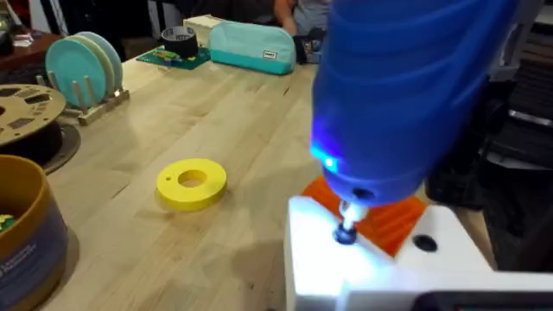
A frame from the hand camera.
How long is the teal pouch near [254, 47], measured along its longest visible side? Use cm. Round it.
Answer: about 22 centimeters
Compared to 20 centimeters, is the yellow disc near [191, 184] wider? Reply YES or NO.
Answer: NO
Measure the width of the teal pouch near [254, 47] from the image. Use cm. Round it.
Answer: about 10 centimeters
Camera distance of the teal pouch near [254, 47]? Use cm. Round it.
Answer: about 76 centimeters
